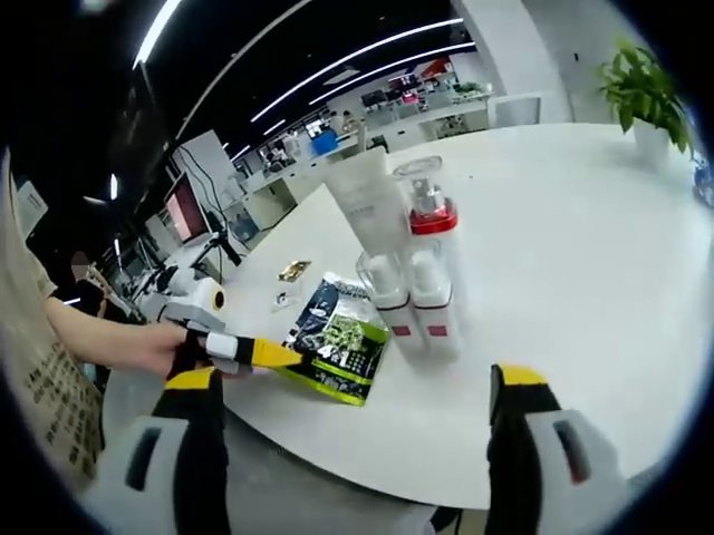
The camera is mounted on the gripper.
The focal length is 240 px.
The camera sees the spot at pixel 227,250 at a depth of 0.84 m.
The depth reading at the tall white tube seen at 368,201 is 0.18 m.
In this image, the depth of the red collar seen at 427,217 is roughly 0.16 m.
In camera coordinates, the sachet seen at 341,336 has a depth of 0.25 m.
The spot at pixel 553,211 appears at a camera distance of 0.27 m.
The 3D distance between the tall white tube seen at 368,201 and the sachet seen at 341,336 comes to 0.15 m.
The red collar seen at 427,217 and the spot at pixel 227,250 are 0.88 m apart.
